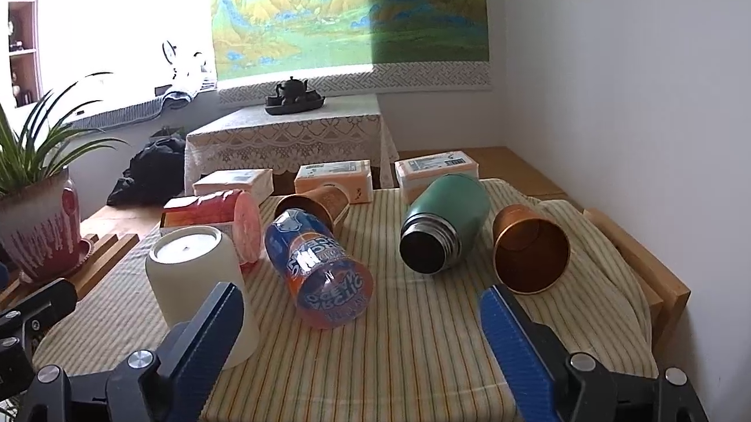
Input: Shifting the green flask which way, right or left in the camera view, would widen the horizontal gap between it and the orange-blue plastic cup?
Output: right
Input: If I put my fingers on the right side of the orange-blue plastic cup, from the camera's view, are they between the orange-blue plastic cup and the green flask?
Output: yes
